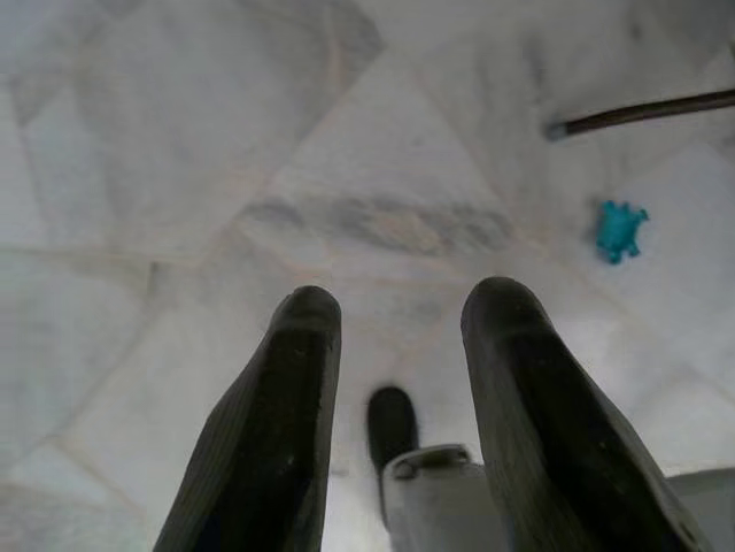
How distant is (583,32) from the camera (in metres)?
0.77

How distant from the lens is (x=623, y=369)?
66.8 centimetres

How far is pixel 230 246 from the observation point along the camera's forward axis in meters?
0.66

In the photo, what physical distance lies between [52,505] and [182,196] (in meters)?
0.45

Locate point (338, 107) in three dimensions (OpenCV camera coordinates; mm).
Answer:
(-54, -254, 685)

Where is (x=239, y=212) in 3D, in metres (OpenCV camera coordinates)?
(-0.194, -0.097, 0.666)

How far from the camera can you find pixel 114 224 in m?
0.66

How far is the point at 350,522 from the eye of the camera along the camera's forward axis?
25.01 inches

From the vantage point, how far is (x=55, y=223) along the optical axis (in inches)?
25.85

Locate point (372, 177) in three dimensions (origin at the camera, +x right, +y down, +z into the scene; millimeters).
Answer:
(-3, -148, 675)

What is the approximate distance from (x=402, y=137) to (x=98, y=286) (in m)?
0.48

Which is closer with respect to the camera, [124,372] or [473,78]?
[124,372]

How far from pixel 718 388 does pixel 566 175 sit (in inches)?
14.90

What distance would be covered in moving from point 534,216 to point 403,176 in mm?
199

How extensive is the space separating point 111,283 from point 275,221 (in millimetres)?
245

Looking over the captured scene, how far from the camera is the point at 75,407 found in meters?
0.63

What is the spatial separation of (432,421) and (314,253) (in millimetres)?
288

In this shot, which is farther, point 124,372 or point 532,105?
point 532,105

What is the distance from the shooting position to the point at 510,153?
685mm

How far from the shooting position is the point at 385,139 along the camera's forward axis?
0.68m
